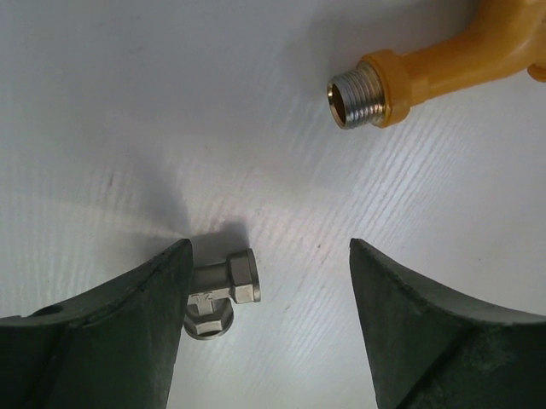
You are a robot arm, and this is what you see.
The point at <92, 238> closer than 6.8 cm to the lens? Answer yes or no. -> No.
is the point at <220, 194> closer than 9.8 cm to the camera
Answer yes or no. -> No.
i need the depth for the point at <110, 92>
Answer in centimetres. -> About 11.7 cm.
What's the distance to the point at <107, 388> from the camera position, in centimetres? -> About 7.3 cm.
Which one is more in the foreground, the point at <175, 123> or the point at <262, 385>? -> The point at <175, 123>.
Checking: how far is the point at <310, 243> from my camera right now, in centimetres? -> About 17.9 cm.
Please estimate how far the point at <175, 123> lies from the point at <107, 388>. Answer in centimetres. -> About 9.1 cm.
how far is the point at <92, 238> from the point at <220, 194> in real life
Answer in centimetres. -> About 6.1 cm.
